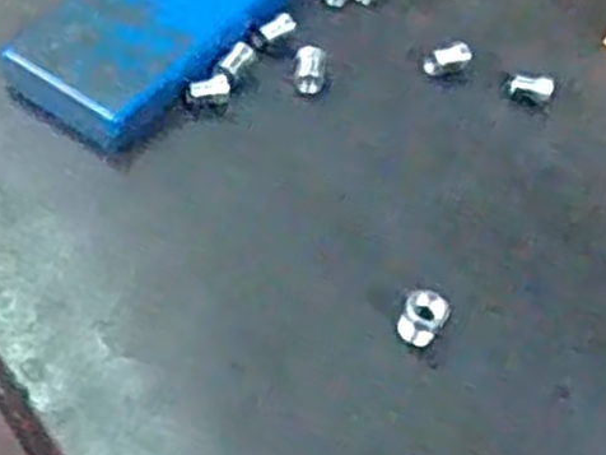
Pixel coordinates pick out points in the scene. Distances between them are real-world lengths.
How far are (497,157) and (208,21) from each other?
19.2 centimetres

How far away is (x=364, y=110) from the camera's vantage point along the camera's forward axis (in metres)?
0.61

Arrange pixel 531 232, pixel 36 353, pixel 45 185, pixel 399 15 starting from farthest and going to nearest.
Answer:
pixel 399 15 → pixel 531 232 → pixel 45 185 → pixel 36 353

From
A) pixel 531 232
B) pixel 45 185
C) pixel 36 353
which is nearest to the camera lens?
pixel 36 353

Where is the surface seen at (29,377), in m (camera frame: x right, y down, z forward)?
(-0.131, 0.073, 0.462)

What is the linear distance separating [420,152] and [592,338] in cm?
13.9

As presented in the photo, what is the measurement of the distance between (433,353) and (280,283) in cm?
8.4

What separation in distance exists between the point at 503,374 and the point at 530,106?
0.20m

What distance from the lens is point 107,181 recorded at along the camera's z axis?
21.20 inches

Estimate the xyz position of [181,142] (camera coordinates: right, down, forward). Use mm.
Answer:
(-70, -49, 564)

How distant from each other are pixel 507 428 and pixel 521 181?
6.51 inches

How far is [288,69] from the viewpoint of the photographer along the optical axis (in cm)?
61.3

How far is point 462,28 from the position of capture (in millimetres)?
680

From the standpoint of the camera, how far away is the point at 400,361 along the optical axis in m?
0.51

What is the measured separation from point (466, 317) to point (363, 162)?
0.11 m

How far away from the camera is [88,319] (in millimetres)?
486

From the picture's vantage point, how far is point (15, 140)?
1.794ft

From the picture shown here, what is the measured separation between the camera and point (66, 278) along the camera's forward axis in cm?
49.7

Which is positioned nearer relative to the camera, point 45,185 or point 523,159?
point 45,185

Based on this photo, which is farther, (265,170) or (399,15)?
(399,15)

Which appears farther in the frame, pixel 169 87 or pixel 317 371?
pixel 169 87

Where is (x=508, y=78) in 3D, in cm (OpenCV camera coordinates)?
(12.7, -9.4, 65.1)

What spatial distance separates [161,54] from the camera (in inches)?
22.81
